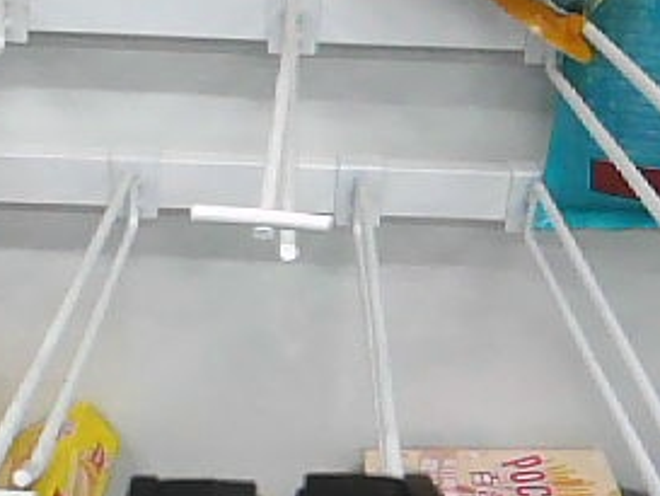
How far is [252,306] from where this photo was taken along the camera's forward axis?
2.351 ft

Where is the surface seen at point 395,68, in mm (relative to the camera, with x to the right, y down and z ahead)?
(35, -97, 649)

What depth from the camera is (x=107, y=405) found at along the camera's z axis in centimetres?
73.9

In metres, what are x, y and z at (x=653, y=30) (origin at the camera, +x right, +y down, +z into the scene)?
(0.149, -0.101, 0.561)

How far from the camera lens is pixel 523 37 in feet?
2.028

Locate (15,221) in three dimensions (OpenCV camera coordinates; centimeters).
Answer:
(-18.3, -1.5, 68.3)

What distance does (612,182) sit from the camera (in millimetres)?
614

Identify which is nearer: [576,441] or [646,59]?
[646,59]

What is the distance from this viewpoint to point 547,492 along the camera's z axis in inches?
28.38

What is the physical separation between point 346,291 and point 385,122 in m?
0.112

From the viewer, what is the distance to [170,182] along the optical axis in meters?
0.647

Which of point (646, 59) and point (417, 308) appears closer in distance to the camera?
point (646, 59)

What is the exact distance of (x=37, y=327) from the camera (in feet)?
2.337

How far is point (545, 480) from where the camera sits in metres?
0.732

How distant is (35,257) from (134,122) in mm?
107

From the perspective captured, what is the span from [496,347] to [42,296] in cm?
27.8

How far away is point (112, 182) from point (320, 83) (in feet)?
0.414

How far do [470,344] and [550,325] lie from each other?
0.049m

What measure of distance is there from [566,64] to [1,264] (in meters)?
0.341

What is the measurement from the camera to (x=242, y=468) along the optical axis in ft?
2.496
